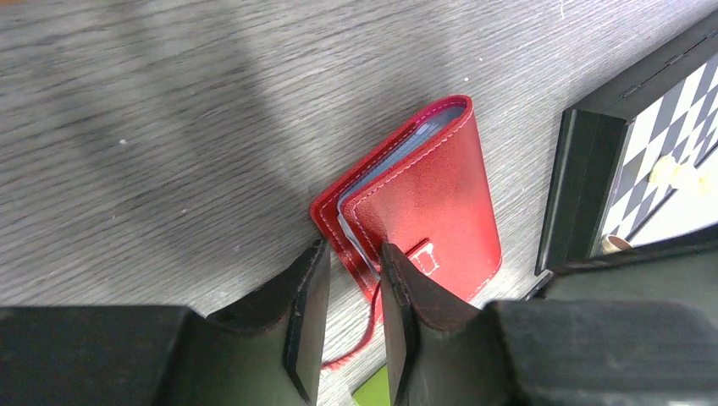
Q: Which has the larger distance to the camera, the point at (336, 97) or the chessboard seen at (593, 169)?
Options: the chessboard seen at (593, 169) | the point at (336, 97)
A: the chessboard seen at (593, 169)
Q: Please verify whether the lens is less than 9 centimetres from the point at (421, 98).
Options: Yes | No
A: No
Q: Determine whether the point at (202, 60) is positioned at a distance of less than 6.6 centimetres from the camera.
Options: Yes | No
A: No
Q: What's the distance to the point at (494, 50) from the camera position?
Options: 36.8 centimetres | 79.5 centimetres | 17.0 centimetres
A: 17.0 centimetres
